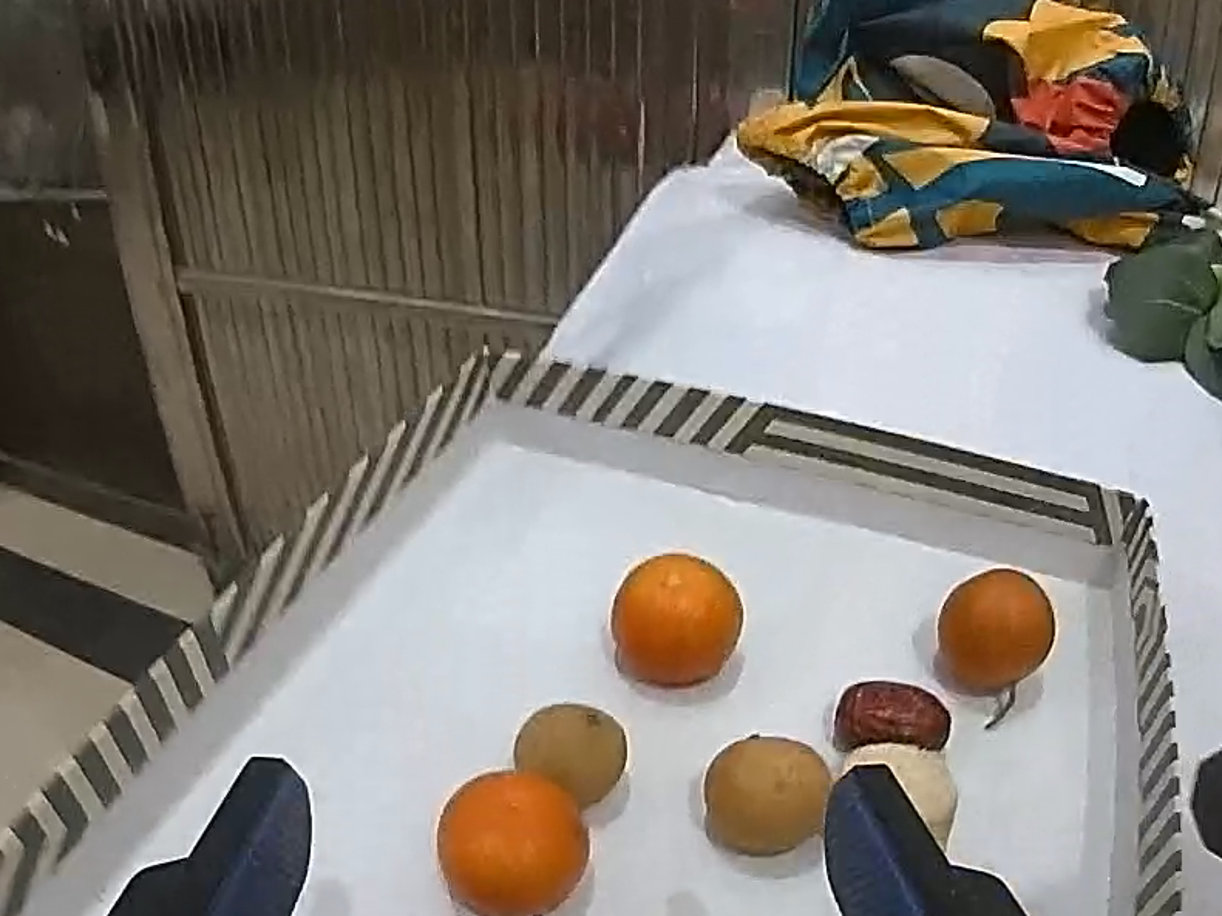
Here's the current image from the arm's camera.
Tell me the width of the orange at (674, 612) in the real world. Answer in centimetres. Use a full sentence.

The span of the orange at (674, 612) from edge to edge is 3.3 cm.

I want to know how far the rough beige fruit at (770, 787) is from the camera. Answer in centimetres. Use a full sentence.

The camera is separated from the rough beige fruit at (770, 787) by 19.5 cm.

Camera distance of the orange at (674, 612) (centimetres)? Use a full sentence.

Along the camera's viewing axis, the orange at (674, 612) is 23.4 cm out.

